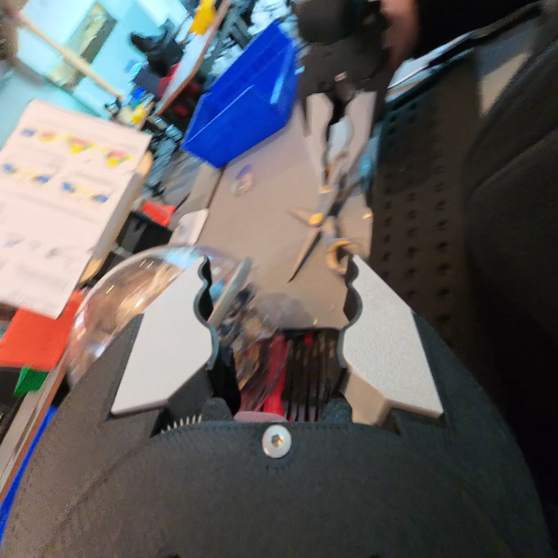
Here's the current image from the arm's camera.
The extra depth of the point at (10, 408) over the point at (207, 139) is 52 inches.
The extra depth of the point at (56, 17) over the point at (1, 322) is 40 inches.
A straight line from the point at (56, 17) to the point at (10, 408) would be 276 inches long.
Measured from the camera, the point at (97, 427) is 2 inches away.
